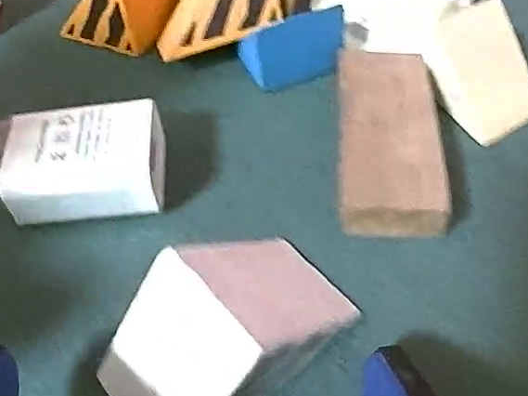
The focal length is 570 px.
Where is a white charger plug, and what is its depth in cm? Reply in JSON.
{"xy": [84, 175], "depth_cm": 14.6}
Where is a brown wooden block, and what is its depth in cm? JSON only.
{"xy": [391, 147], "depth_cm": 14.1}
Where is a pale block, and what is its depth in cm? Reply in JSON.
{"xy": [483, 72], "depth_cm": 15.1}
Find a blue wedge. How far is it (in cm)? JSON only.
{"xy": [293, 49], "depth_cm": 16.9}
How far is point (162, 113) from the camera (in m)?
0.182
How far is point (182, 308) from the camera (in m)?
0.113
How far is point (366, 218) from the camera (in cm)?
13.7
